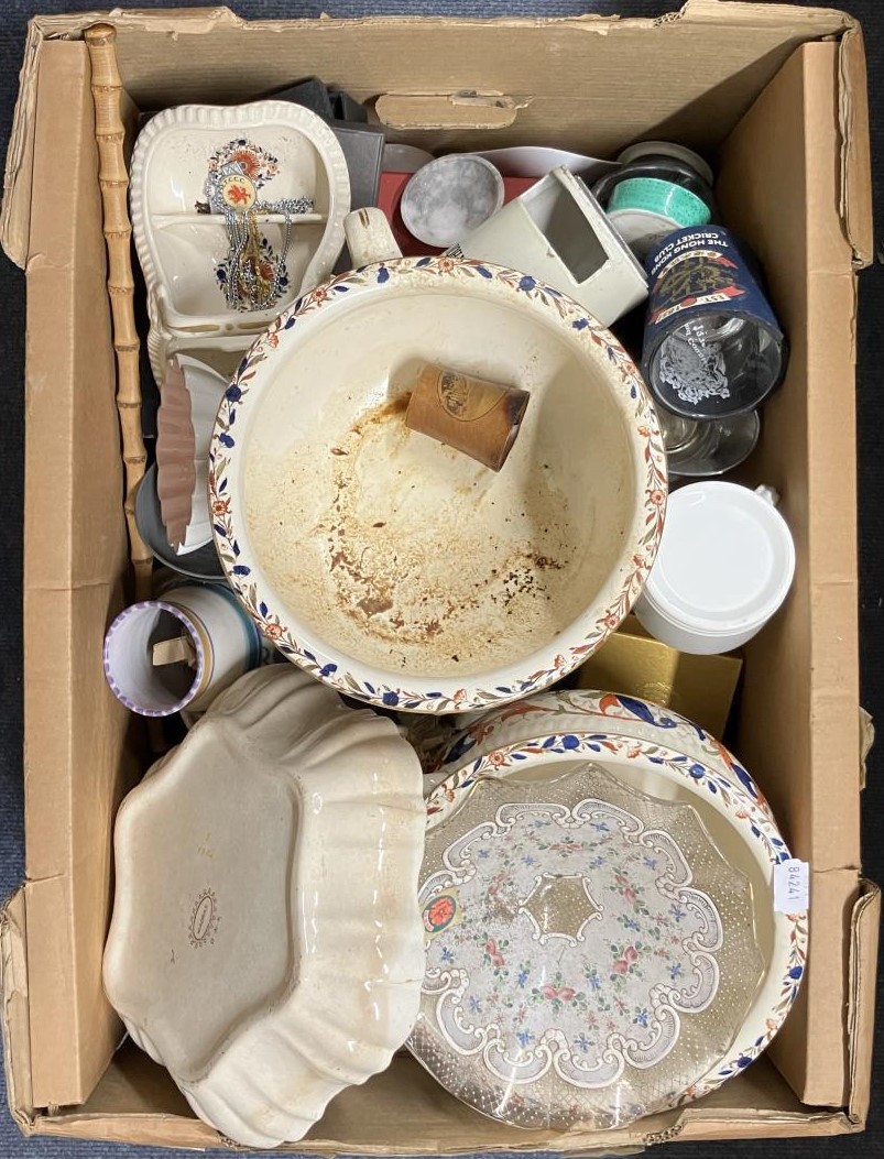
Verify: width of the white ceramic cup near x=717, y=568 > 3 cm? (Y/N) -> Y.
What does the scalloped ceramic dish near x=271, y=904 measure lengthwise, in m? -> Approximately 0.239 m.
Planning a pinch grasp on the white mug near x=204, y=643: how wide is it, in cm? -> Approximately 8.8 cm.
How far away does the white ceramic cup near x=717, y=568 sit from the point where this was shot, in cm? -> Approximately 86.7 cm.
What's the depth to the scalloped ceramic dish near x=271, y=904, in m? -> Approximately 0.778 m.
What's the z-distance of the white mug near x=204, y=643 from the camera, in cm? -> Approximately 86.3 cm.
